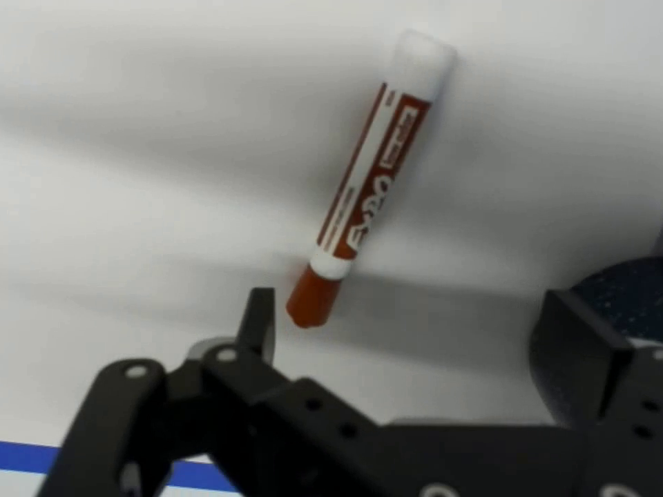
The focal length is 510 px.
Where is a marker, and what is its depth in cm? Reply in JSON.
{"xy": [372, 180], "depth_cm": 17.7}
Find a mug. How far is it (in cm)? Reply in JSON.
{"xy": [631, 290], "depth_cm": 20.8}
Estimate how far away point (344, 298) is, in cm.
22.5
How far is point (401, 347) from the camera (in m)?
0.24
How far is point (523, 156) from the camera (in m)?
0.20
